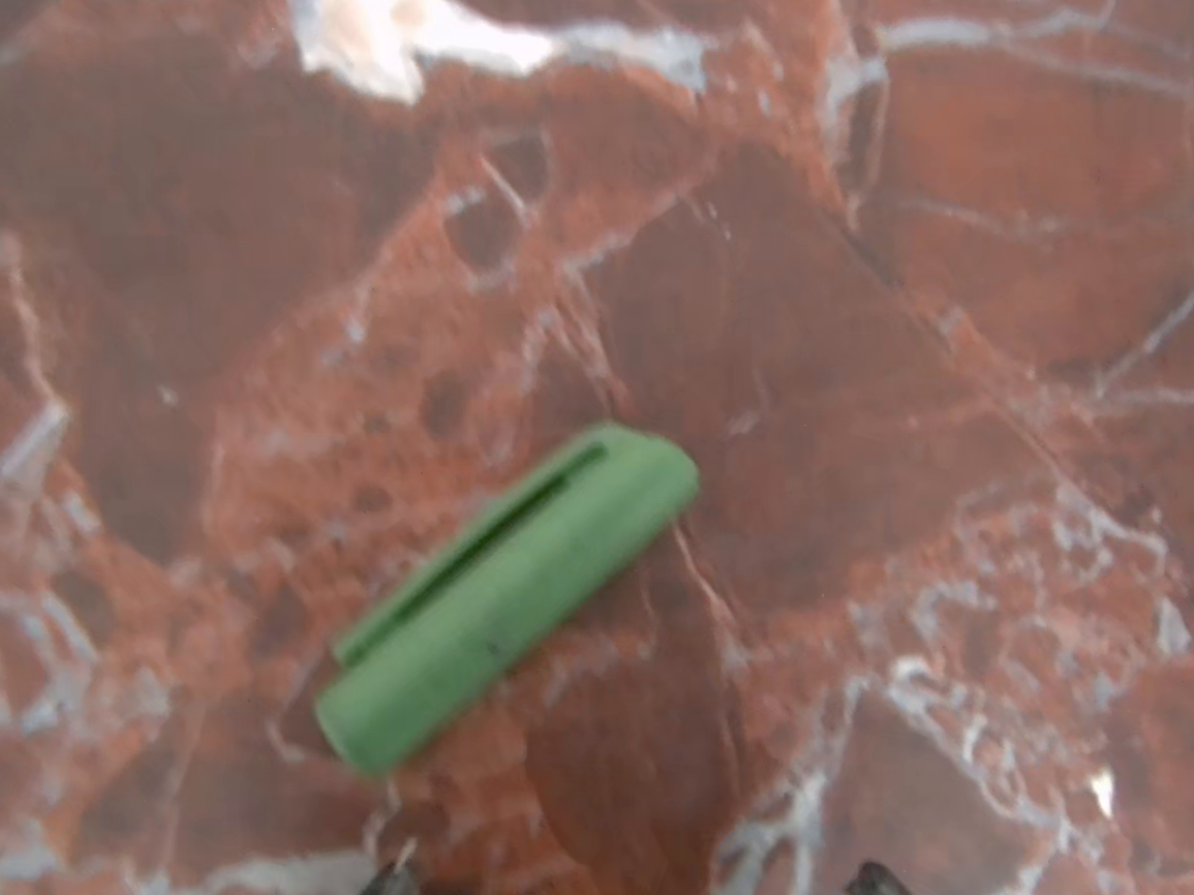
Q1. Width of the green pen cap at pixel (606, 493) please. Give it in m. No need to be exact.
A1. 0.02

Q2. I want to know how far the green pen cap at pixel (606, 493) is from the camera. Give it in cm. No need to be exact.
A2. 10

